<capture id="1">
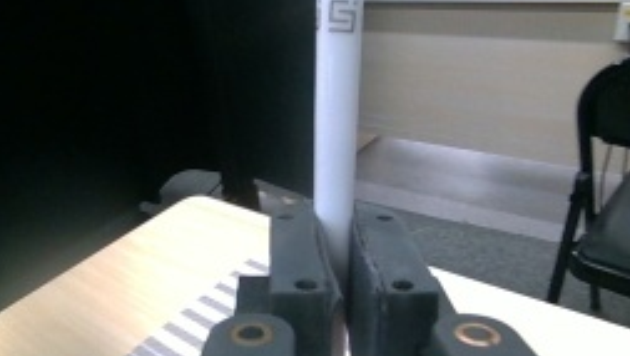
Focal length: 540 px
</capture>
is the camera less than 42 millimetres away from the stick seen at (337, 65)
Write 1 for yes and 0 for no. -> 0
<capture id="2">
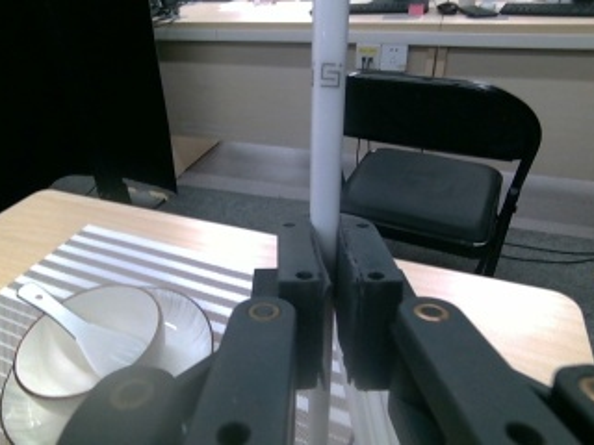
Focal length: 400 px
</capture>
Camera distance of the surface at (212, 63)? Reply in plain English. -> The estimated depth of the surface at (212, 63) from the camera is 1615 millimetres.
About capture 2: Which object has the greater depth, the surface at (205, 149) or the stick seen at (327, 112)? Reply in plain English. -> Comparing the stick seen at (327, 112) and the surface at (205, 149), the more distant object is the surface at (205, 149).
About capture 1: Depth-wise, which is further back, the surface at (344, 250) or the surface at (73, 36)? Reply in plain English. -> Out of the surface at (344, 250) and the surface at (73, 36), the one further from the camera is the surface at (73, 36).
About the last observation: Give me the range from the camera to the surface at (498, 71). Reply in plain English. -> From the lens, the surface at (498, 71) is about 1288 millimetres away.
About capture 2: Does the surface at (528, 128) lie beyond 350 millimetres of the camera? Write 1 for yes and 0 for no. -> 1
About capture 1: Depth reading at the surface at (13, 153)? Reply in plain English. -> The z-distance from the camera to the surface at (13, 153) is 1338 millimetres.
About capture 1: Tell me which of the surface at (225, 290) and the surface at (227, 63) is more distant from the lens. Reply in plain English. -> Comparing how far the surface at (225, 290) and the surface at (227, 63) are from the camera, the farther is the surface at (227, 63).
